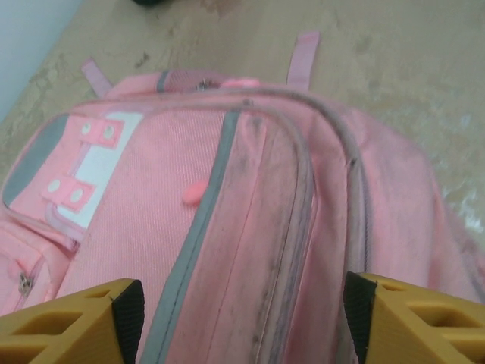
If the gripper shifted slightly right, as seen from its camera, would its distance to the grey strip at (48, 139) become smaller or larger?
Options: smaller | larger
larger
Suppose the planner mirrors the frame horizontally. Which side, left or right, holds the grey strip at (48, 139)?
Options: left | right
right
